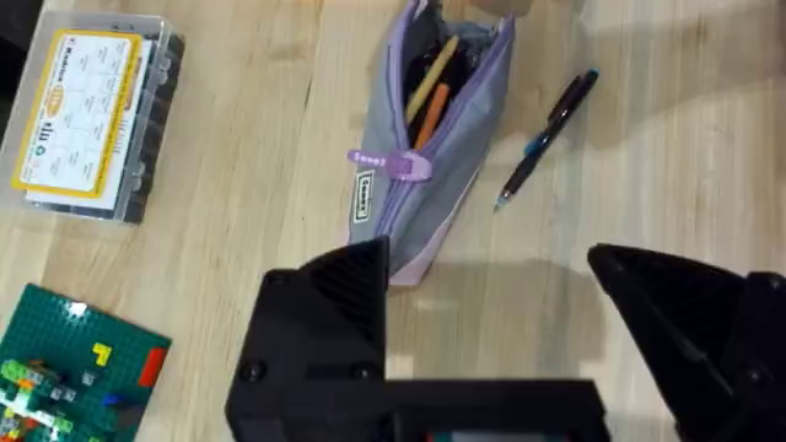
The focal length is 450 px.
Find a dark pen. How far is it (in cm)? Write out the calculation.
Position in the image: (580, 86)
Opposite edges: (495, 206), (593, 69)
Size in the image = √((593 - 495)² + (206 - 69)²) = 168 px
True size ≈ 14.4 cm
Distance = focal length × true size / size in the image = 450 × 14.4 / 168 = 38.6 cm
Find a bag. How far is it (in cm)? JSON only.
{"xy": [413, 183], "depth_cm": 29.6}
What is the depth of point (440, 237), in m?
0.37
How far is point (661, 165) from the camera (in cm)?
36.8
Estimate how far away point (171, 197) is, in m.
0.42
